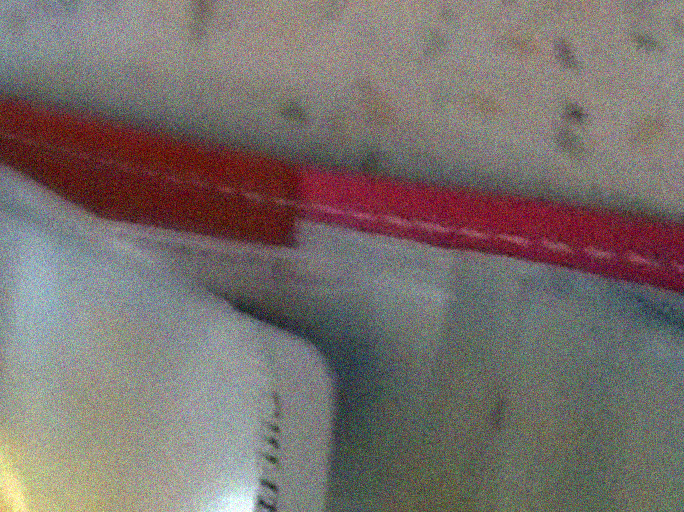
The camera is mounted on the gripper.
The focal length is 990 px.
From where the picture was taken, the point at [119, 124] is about 9.8 cm away.
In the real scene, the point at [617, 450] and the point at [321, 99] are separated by 3.7 cm, point to point.
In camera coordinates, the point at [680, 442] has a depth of 7.1 cm.
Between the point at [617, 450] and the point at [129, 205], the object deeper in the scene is the point at [129, 205].
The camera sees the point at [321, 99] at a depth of 8.4 cm.
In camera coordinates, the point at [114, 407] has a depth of 9.3 cm.
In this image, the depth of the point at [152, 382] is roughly 8.9 cm.
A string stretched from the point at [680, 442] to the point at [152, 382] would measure 4.5 cm.
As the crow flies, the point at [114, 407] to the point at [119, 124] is 2.8 cm.
